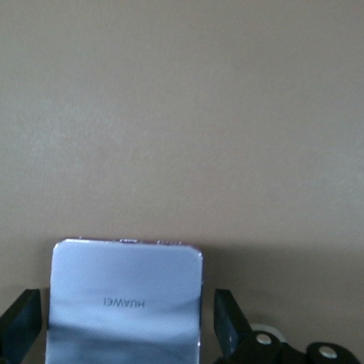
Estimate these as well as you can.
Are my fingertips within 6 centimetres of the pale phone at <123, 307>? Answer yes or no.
Yes.
